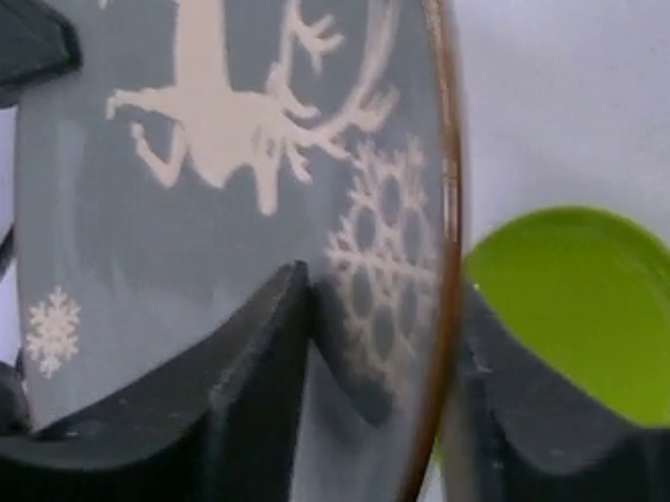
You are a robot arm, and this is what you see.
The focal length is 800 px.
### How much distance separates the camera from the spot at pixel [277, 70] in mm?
161 mm.

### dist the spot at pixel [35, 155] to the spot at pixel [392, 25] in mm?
175 mm.

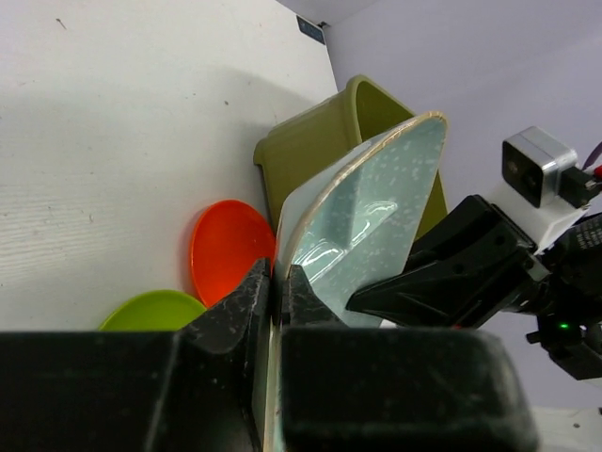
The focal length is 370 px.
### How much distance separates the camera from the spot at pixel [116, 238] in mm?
331 mm.

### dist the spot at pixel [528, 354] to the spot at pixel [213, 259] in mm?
677 mm.

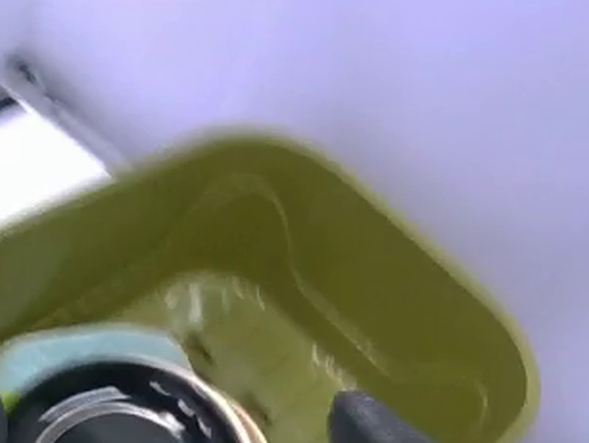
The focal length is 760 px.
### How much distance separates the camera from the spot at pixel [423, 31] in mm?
533 mm.

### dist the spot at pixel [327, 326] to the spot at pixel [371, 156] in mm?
135 mm.

